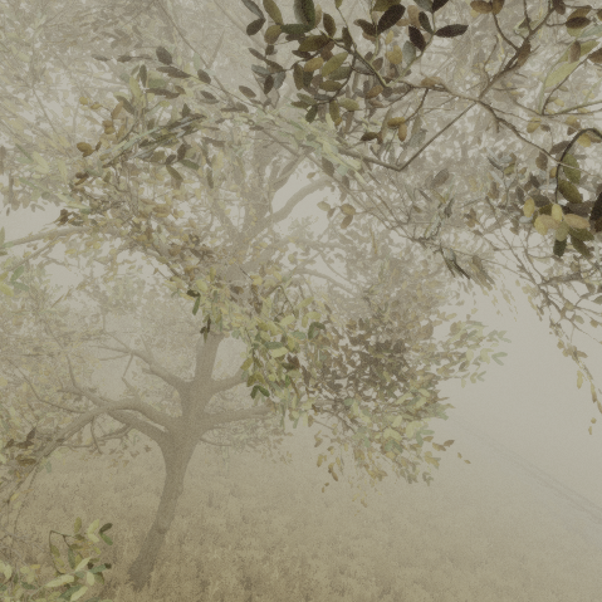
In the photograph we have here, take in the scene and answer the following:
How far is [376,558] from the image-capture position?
11604 mm

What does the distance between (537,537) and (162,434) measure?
54.7 ft

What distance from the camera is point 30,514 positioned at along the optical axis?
372 inches

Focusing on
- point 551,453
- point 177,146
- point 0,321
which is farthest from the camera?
point 551,453

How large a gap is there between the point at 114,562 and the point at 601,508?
2401cm

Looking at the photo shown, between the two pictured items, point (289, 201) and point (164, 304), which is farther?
point (164, 304)

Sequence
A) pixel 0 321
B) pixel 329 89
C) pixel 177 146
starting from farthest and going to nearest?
pixel 0 321 > pixel 177 146 > pixel 329 89

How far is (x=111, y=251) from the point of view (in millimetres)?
4373

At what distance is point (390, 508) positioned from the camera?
14.7 meters

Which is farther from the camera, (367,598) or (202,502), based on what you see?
(202,502)

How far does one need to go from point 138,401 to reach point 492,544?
13.7 m

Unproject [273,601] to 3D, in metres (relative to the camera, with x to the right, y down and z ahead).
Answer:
(-0.59, 6.30, 8.94)

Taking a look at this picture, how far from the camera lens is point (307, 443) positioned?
19750mm

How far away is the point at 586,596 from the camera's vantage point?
13.4 metres

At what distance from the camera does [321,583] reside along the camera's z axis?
9.80 meters

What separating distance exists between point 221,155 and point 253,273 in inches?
215

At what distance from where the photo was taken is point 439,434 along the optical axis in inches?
1159

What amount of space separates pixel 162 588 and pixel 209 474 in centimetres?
532

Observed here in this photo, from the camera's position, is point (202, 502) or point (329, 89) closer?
point (329, 89)

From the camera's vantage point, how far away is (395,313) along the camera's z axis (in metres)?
6.27

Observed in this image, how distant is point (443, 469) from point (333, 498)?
9.50m

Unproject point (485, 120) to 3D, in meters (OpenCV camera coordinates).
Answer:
(3.16, -3.12, 6.69)
